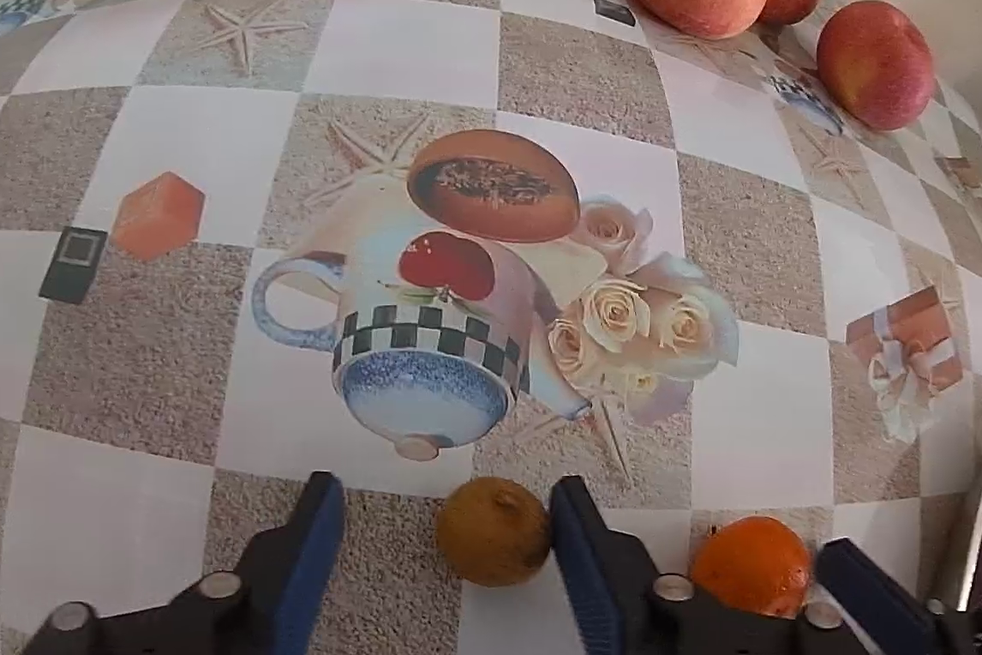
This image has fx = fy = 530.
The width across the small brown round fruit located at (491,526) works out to 1.0in.
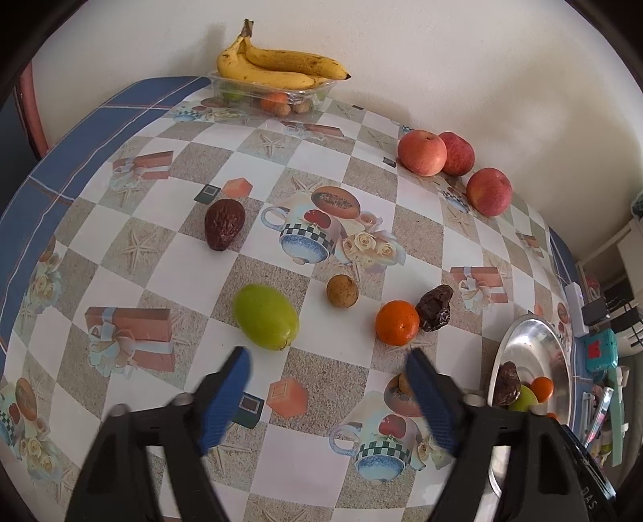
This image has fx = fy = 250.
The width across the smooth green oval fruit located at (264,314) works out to 1.9in.
